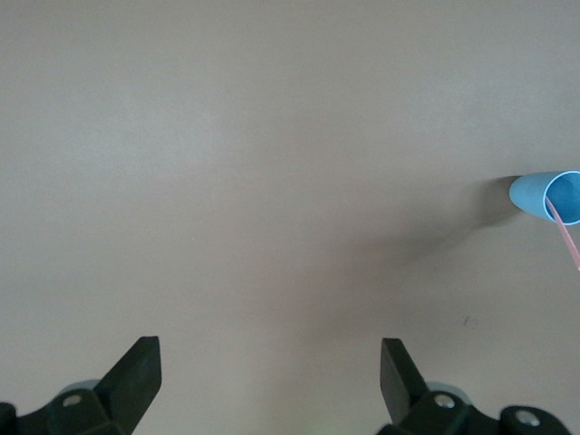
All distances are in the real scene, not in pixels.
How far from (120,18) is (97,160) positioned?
0.727ft

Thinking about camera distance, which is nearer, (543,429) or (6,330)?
(543,429)

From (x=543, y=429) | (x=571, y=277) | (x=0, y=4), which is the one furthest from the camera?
(x=571, y=277)

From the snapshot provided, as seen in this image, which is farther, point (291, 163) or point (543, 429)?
point (291, 163)

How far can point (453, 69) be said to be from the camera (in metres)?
0.589

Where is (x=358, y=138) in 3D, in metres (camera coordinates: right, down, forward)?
(0.110, -0.127, 0.605)

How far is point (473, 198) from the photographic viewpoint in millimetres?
621

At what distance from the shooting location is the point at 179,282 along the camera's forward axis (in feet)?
2.090

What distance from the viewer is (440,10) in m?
0.576

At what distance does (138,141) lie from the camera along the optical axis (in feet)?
1.973

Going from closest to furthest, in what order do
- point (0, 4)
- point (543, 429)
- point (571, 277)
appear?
point (543, 429) < point (0, 4) < point (571, 277)

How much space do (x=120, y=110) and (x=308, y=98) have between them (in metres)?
0.299

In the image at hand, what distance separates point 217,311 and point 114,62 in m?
0.435

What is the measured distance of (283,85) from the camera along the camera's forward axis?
0.591 meters

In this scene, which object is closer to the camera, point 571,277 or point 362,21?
point 362,21

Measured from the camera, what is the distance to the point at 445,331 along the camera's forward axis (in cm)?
65.5

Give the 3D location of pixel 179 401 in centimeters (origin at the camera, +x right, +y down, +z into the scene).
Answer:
(-19.9, 33.2, 67.0)

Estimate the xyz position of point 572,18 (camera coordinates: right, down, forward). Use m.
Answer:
(0.442, -0.311, 0.579)

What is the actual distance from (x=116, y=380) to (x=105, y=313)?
59.9cm

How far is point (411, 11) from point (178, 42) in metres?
0.364

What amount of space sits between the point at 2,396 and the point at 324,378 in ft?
1.877

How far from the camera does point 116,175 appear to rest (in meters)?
0.609

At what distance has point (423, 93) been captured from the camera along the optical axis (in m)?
0.595
